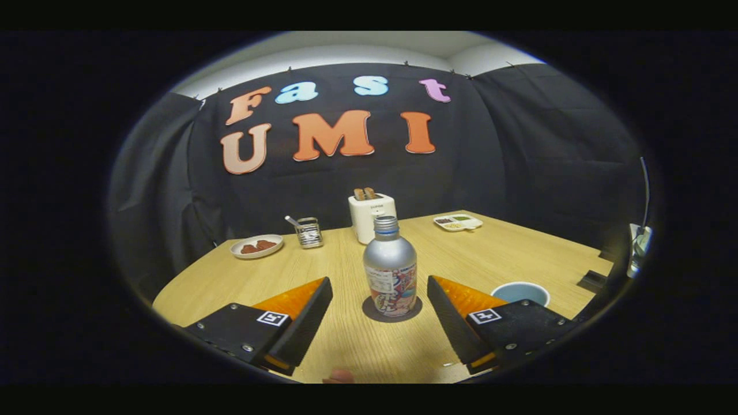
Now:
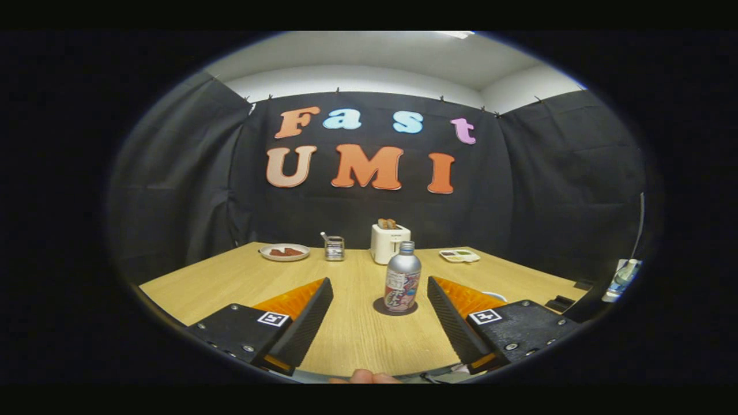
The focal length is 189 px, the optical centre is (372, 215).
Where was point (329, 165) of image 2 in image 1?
[288, 140]
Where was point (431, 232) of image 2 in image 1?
[418, 197]
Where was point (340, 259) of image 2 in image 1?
[318, 244]
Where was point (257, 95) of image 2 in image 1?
[206, 92]
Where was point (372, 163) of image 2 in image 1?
[336, 129]
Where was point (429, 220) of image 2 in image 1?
[414, 184]
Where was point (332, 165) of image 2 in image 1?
[292, 139]
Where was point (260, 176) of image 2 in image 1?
[219, 168]
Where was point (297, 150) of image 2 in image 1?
[251, 131]
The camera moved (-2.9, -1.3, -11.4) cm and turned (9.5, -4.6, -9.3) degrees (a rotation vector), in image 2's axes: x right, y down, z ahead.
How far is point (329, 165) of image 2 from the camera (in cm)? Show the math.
Same point in image 1: (288, 140)
Lens distortion: too large to triangulate
Estimated depth: about 85.4 cm
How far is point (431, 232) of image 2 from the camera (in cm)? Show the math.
Same point in image 1: (418, 197)
Lens distortion: small
Without the rotation = (418, 197) rotated by (-9.5, 4.6, 9.3) degrees = (434, 237)
Parallax in y = 237 - 232 = 5 px, too small to triangulate
Estimated depth: about 88.3 cm
